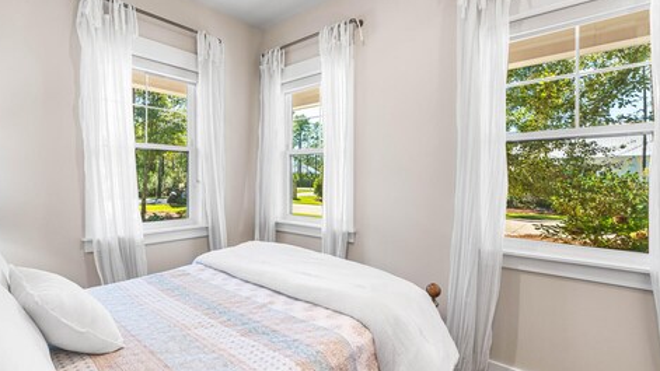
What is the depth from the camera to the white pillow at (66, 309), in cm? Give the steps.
Edges: (10, 265), (123, 346)
Real size parallel to the image plane: about 45.6 cm
Size in the image = sqrt((123 - 10)^2 + (346 - 265)^2) = 139 px
Focal length: about 360 px
Depth = focal length * real size / size in the image = 360 * 45.6 / 139 = 118.1 cm
